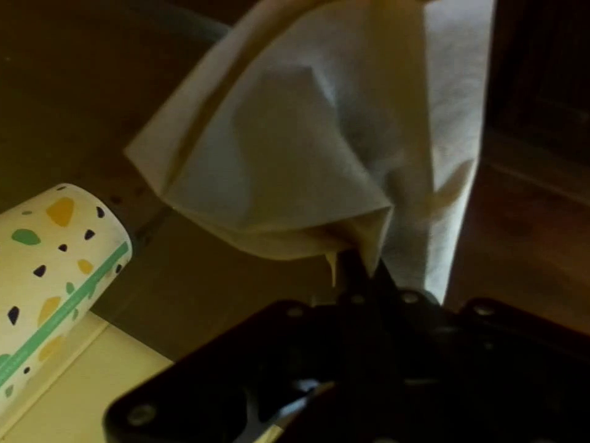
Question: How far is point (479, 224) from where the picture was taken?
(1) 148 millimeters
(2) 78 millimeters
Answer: 1

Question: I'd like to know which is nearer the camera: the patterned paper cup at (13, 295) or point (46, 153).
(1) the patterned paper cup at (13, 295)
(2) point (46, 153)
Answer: 1

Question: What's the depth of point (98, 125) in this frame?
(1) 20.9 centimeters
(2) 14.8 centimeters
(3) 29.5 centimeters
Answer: 1

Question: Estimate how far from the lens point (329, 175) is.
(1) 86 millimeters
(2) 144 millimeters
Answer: 2

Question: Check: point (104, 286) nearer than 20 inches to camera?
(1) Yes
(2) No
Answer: 1

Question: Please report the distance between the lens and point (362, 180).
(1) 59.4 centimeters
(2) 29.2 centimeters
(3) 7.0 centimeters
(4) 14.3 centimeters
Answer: 4

